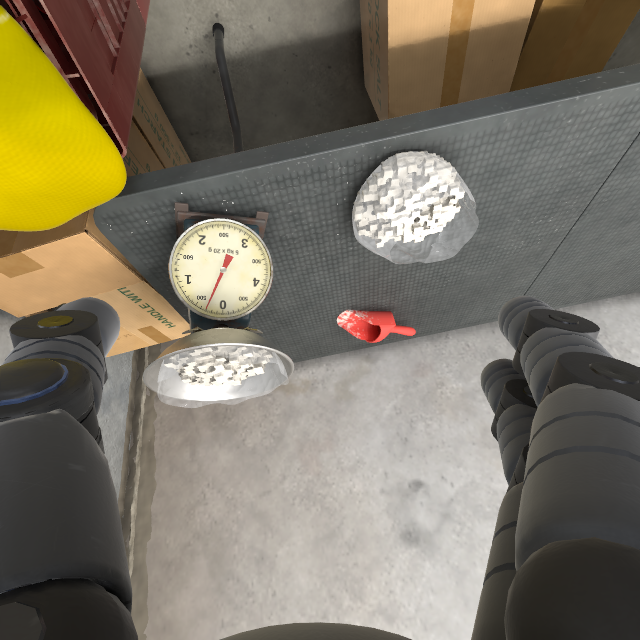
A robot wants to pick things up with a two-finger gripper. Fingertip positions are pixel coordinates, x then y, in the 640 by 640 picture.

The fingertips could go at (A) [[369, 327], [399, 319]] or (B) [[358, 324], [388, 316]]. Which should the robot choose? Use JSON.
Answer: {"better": "A", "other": "slips"}

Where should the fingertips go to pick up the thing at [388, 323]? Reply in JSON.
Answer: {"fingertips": [[368, 324], [395, 321]]}

